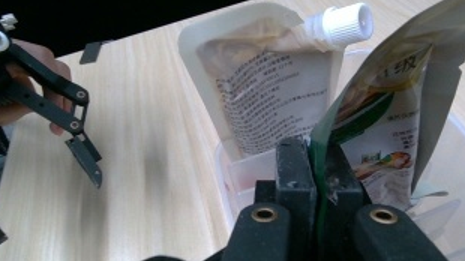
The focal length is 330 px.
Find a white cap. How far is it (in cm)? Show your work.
Position in the image: (347, 21)
Edge pixels: (322, 30), (373, 21)
Apparent span = sqrt((373 - 322)^2 + (30 - 21)^2) = 52 px
Actual span ≈ 2.4 cm
Distance = focal length * actual span / apparent span = 330 * 2.4 / 52 = 15.2 cm
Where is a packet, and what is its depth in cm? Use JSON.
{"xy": [263, 56], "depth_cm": 16.5}
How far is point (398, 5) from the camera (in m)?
0.436
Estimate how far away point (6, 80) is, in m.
0.211
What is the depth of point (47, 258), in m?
0.265
